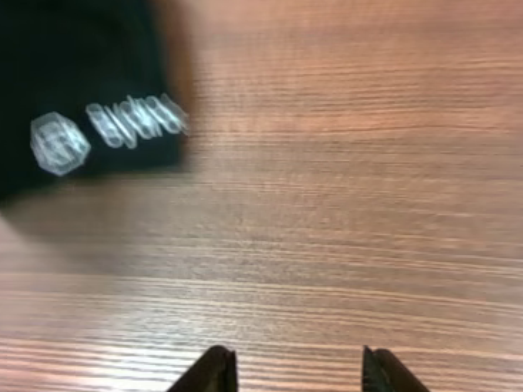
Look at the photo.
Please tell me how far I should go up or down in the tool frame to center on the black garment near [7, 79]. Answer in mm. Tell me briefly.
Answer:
You'd move 23 mm up.
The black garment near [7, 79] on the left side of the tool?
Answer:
Yes.
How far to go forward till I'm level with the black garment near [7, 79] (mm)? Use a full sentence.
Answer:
Moving straight along its axis, the tool tip reaches the level of the black garment near [7, 79] after 202 mm.
